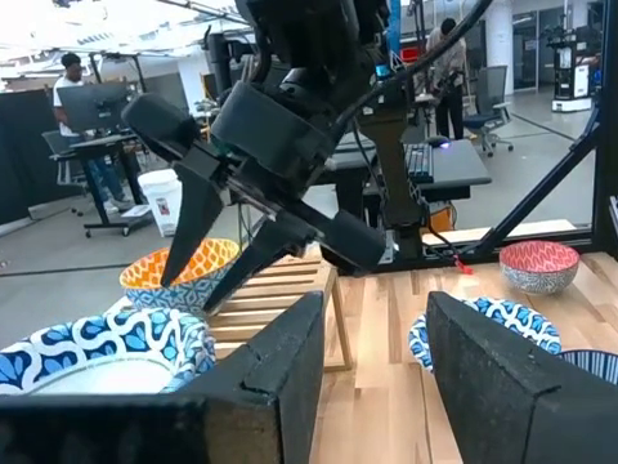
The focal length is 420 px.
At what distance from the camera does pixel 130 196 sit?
4.517m

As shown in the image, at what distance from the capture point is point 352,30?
262 millimetres

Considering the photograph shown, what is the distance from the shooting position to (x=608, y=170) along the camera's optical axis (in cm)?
69.9

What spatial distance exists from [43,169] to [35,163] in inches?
3.81

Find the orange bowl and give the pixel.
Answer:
(184, 277)

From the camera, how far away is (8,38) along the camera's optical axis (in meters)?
4.729

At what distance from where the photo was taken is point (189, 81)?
5159 millimetres

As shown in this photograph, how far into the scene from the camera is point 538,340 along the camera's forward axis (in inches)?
20.05

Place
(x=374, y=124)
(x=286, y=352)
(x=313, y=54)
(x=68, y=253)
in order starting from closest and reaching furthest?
(x=286, y=352) → (x=313, y=54) → (x=374, y=124) → (x=68, y=253)

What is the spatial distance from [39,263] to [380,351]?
13.489 feet

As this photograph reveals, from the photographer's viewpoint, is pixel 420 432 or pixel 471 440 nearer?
pixel 471 440

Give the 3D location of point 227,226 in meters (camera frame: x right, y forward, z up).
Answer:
(-0.711, 3.736, 0.051)

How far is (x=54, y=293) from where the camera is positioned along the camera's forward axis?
3.163 m

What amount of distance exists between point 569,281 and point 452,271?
211 millimetres

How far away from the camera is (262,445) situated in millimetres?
52

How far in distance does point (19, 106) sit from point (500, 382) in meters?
5.742

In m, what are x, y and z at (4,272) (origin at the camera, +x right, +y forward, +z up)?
(-2.646, 3.796, -0.355)

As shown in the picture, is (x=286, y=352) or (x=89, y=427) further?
(x=286, y=352)
